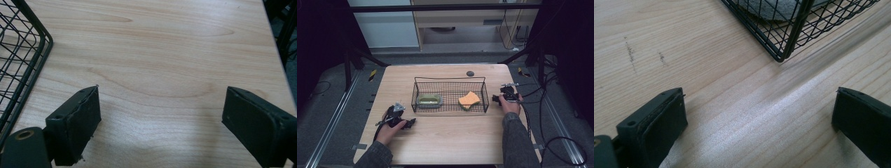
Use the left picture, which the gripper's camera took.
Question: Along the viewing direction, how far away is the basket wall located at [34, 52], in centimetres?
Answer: 11.5 cm.

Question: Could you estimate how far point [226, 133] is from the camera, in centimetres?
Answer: 10.5 cm.

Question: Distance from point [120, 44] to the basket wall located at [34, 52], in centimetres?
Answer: 6.5 cm.

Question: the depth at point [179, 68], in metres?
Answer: 0.124 m.

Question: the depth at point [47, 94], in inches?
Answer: 4.3 in.

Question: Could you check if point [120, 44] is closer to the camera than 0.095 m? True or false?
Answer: False.

